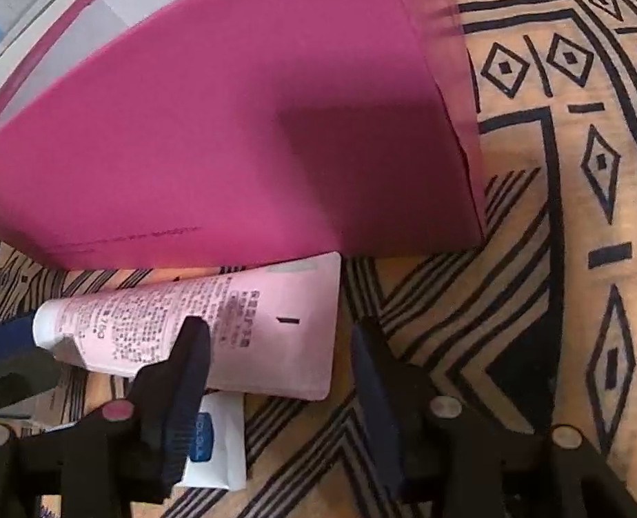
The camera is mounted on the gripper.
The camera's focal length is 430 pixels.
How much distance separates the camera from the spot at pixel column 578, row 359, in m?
roughly 0.095m

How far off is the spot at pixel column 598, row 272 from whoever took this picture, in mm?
roughly 103mm

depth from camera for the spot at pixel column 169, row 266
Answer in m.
roughly 0.193m

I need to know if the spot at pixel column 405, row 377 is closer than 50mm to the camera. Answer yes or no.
no

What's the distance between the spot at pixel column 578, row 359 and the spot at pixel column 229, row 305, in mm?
roughly 109mm

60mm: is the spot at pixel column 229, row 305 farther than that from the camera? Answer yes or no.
yes

